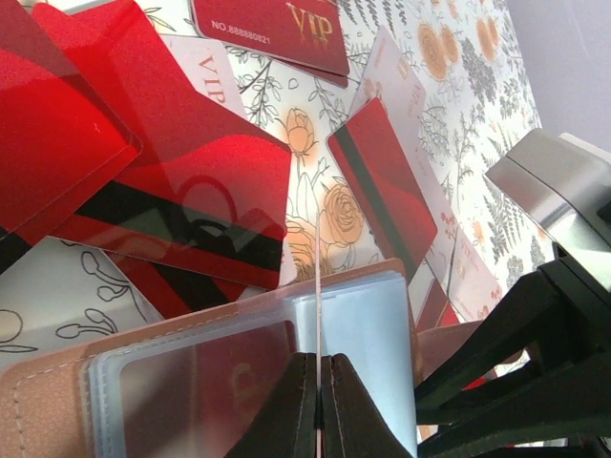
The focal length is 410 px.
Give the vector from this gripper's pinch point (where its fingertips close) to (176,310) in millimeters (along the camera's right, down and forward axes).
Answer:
(-38, -12, 17)

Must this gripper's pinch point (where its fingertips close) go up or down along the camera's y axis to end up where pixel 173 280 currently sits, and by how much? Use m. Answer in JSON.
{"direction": "up", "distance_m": 0.020}

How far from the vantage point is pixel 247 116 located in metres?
0.15

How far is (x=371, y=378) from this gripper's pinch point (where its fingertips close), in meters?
0.06

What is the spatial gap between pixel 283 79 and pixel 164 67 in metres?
0.05

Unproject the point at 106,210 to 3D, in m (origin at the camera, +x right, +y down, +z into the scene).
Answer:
(-0.049, -0.005, 0.102)

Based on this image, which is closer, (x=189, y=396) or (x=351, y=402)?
(x=351, y=402)

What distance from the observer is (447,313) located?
0.778ft

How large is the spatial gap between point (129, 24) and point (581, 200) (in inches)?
5.20

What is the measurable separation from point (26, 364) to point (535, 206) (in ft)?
0.42

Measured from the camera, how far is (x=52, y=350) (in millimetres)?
89

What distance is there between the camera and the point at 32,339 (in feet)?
0.29

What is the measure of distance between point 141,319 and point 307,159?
0.09 m

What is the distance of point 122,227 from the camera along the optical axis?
0.10 metres

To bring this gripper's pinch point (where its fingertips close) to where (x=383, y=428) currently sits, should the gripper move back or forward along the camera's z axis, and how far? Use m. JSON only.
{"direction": "back", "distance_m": 0.036}

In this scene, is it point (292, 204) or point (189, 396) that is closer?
point (189, 396)

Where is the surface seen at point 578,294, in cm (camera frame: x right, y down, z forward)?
(10.1, 2.4, 15.1)

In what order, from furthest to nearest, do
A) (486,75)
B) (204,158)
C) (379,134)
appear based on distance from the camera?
(486,75) > (379,134) > (204,158)

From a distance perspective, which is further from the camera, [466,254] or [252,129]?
[466,254]

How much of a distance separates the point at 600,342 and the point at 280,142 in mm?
131

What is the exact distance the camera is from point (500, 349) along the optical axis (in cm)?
16.3

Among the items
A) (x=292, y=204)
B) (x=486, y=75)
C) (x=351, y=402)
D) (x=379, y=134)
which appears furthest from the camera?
(x=486, y=75)

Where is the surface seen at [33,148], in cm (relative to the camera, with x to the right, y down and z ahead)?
(-6.0, -1.8, 9.2)

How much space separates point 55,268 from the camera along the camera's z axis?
9.4cm

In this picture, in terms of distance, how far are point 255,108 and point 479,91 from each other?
276mm

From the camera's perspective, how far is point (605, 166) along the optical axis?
0.342ft

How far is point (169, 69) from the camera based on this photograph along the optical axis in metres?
0.12
